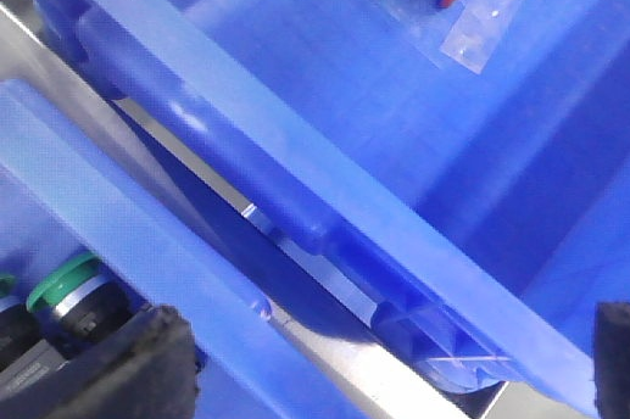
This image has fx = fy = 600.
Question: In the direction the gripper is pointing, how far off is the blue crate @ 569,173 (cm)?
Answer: Approximately 26.4 cm.

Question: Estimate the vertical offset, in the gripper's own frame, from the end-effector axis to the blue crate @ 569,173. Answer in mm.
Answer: It's 39 mm down in the gripper's frame.

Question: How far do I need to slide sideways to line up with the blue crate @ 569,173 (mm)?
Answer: It comes to 117 mm right.

